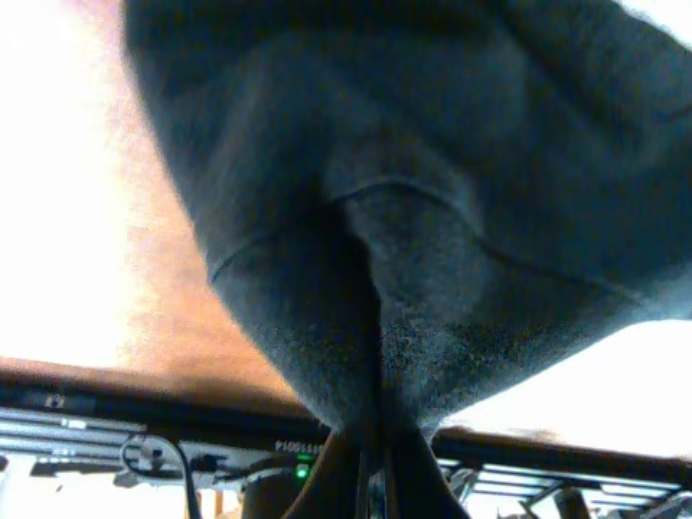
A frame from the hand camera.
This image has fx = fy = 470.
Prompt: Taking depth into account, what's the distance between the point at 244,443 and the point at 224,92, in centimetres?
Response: 22.3 centimetres

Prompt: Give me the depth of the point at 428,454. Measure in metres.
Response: 0.070 metres

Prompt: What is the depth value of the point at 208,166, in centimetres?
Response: 18.1 centimetres

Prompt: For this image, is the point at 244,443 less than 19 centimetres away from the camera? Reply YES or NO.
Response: NO

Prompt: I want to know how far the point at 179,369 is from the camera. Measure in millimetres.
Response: 288 millimetres

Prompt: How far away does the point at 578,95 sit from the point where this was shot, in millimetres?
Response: 171 millimetres

